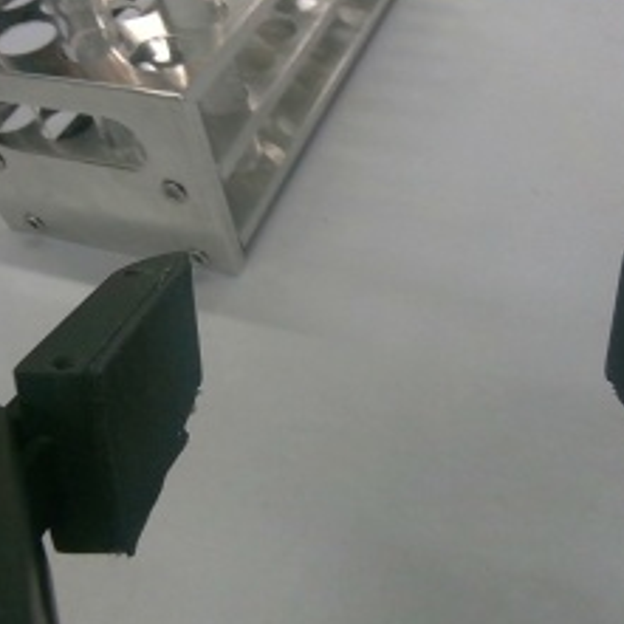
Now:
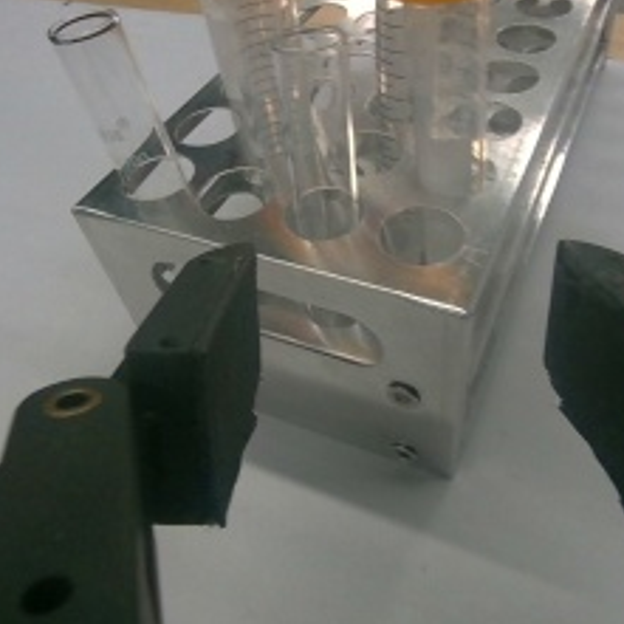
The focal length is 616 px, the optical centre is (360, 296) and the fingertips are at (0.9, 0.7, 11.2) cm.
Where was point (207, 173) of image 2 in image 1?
[3, 26]
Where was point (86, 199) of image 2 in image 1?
out of view
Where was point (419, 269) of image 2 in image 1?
[153, 71]
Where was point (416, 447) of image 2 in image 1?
[206, 251]
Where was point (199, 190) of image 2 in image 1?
out of view
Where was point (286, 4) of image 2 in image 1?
out of view
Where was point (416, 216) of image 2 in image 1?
[163, 42]
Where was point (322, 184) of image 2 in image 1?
[91, 26]
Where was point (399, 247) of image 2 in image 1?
[143, 60]
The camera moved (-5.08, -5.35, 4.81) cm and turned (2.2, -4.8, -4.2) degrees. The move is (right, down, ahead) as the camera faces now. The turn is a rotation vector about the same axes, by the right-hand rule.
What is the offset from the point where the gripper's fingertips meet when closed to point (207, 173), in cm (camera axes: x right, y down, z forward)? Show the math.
Same point in image 1: (3, 26)
Lens distortion: small
With the camera's turn undone = (3, 26) rotated by (-2.2, 4.8, 4.2) degrees = (92, 42)
Shift in y = 42 − 173 = -131 px
Pixels from centre = 42 − 296 = -254 px
Depth = (focal length × move down − pixels from centre × move ahead) / shift = (616 × (-5.35) − (-254) × 4.81) / (-131) = (-3295.6 − (-1221.74)) / (-131) = -2073.86 / (-131) = 15.8 cm
Right of the camera = (x − centre x) × depth / focal length = (207 − 360) × 15.8 / 616 = -3.9 cm
Down from the camera = (y − centre y) × depth / focal length = (173 − 296) × 15.8 / 616 = -3.2 cm
From the fingertips = (right, down, depth) − fingertips = (-3.9, -3.2, 15.8) − (0.9, 0.7, 11.2) = (-4.8, -3.9, 4.6) cm
Between the fingers? no
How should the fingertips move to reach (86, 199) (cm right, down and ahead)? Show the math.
Same point in image 1: out of view, so can't triangulate
Depth ≈ 15.5 cm
Right of the camera = (x − centre x) × depth / focal length = (86 − 360) × 15.5 / 616 = -6.9 cm
Down from the camera = (y − centre y) × depth / focal length = (199 − 296) × 15.5 / 616 = -2.4 cm
From the fingertips = (right, down, depth) − fingertips = (-6.9, -2.4, 15.5) − (0.9, 0.7, 11.2) = (-7.8, -3.1, 4.3) cm
Between the fingers? no
